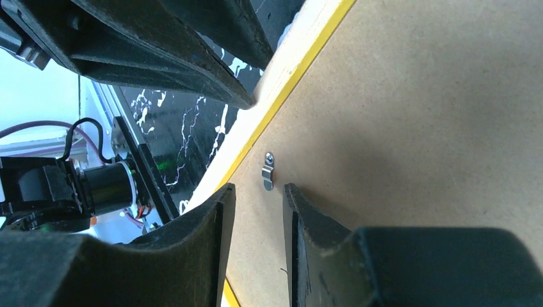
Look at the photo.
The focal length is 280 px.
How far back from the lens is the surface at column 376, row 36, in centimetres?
10.4 cm.
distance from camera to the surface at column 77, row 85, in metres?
0.566 m.
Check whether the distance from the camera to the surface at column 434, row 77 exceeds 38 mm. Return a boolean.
True
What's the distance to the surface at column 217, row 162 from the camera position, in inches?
7.4 in.
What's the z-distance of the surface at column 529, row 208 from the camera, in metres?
0.085 m.
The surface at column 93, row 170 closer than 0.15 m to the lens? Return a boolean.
False
